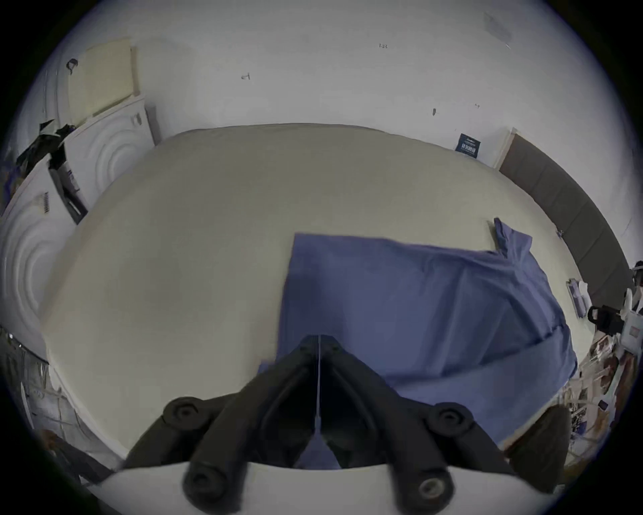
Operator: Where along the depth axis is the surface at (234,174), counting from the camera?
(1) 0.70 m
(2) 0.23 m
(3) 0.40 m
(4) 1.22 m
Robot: (3) 0.40 m
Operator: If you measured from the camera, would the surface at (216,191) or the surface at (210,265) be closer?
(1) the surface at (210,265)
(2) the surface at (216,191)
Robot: (1) the surface at (210,265)
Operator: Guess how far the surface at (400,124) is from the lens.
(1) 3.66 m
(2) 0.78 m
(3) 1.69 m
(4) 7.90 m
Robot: (2) 0.78 m
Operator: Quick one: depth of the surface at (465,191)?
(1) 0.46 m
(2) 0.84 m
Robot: (1) 0.46 m
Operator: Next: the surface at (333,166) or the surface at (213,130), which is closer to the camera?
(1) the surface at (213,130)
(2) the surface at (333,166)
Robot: (2) the surface at (333,166)
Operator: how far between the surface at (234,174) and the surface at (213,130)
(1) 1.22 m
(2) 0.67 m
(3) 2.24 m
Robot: (2) 0.67 m
